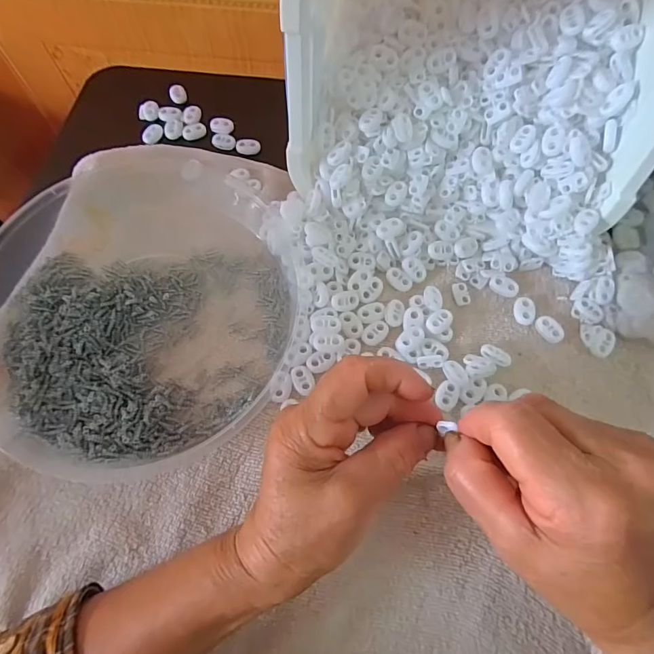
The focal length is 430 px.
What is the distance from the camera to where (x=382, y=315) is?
32.2 cm

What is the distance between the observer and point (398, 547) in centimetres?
26.6

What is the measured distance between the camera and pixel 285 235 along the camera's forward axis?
0.343 m

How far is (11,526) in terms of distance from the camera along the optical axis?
0.890 feet

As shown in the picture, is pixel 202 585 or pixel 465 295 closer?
pixel 202 585

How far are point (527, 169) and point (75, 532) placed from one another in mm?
405

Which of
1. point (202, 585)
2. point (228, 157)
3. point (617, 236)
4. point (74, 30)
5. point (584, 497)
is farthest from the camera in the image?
point (74, 30)

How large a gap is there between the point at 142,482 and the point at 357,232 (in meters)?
0.240

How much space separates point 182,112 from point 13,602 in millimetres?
410

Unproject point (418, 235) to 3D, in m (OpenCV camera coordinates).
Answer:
(0.072, -0.072, 0.336)

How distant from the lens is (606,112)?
30.2 centimetres

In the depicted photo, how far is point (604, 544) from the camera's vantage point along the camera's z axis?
148 mm

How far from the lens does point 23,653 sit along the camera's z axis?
19.9 cm

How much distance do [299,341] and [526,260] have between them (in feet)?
0.626

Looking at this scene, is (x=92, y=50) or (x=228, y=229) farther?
(x=92, y=50)

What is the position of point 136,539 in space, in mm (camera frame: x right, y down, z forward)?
(-120, 133, 268)

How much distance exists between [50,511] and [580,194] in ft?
1.415

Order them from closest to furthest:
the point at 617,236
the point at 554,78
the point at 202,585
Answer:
1. the point at 202,585
2. the point at 554,78
3. the point at 617,236

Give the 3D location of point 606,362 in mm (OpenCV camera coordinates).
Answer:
(203, 26, 310)

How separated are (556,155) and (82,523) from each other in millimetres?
415

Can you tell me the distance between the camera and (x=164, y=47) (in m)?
0.441

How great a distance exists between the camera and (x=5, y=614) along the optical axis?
25.2 centimetres

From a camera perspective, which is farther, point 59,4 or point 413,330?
point 59,4
